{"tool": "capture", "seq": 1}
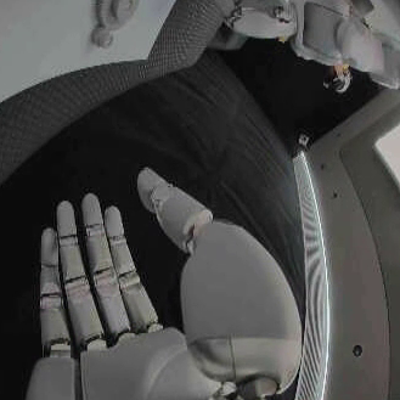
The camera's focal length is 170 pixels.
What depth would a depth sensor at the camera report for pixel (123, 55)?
Approximately 215 millimetres.
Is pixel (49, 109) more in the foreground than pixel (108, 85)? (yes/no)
yes
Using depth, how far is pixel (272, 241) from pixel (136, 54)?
I'd say 1367 millimetres.
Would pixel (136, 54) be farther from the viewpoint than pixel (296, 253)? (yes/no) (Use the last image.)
no
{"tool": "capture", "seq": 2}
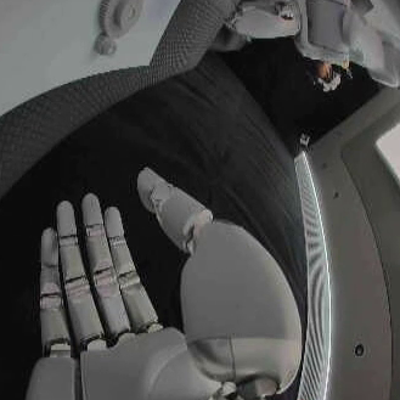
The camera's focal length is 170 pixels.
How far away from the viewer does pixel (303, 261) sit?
Maybe 1661 millimetres.
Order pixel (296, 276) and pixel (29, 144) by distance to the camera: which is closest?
Pixel (29, 144), it seems.
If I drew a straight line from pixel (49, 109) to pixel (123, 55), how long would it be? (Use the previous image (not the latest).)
About 138 millimetres apart.
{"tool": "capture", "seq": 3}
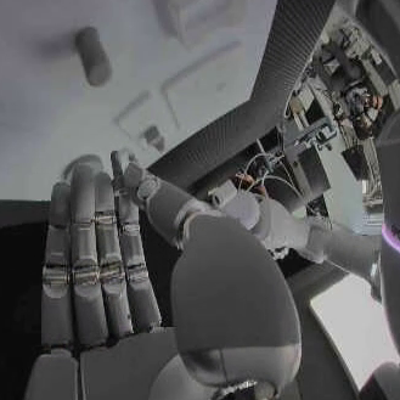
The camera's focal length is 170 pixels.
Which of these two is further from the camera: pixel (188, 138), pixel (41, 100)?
I'd go with pixel (188, 138).
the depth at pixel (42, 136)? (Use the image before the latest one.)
Its depth is about 142 millimetres.
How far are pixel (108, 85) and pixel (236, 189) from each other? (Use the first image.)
Just about 1037 millimetres.
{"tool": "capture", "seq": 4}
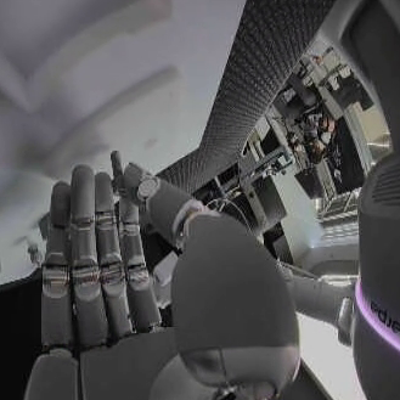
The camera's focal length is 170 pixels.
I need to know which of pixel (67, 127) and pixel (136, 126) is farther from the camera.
I think pixel (136, 126).
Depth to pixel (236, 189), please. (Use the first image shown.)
1186 millimetres from the camera.
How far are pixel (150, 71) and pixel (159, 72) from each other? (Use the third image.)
Just about 12 millimetres.
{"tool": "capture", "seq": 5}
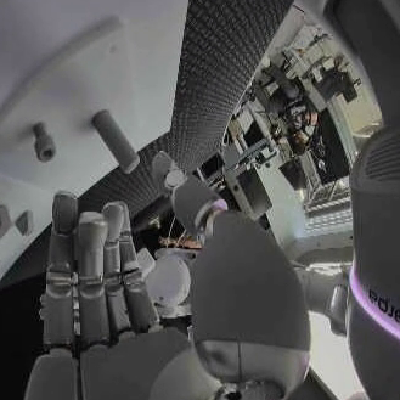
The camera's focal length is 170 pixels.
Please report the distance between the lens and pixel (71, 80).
Roughly 72 millimetres.
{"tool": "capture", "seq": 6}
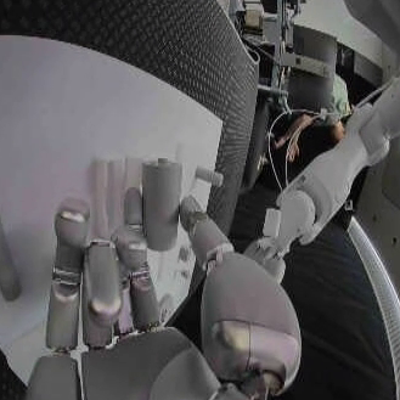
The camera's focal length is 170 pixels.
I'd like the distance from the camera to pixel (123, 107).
Pixel (123, 107) sits about 116 millimetres away.
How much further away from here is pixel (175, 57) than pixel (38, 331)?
Approximately 92 millimetres.
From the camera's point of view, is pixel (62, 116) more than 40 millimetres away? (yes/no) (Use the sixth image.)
yes
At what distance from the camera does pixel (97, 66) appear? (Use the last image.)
The depth is 88 millimetres.
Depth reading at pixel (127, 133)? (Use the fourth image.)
Pixel (127, 133) sits about 122 millimetres away.
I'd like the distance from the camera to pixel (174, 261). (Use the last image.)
It's roughly 276 millimetres from the lens.
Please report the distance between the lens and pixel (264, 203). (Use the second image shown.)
I'd estimate 1413 millimetres.
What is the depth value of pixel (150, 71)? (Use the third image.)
It's 152 millimetres away.
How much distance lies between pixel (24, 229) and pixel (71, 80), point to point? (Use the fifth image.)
About 130 millimetres apart.
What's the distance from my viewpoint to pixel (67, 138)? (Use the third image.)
About 141 millimetres.
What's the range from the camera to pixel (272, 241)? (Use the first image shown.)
It's about 1308 millimetres away.
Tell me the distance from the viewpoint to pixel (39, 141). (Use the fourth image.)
I'd estimate 65 millimetres.
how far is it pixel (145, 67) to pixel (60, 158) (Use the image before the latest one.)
Close to 98 millimetres.
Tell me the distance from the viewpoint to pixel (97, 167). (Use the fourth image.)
I'd say 129 millimetres.
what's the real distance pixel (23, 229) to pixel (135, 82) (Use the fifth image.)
It comes to 160 millimetres.
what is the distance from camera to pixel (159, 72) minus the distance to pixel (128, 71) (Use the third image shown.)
Pixel (159, 72) is 26 millimetres farther back.
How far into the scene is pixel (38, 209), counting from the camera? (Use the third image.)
195 millimetres from the camera.
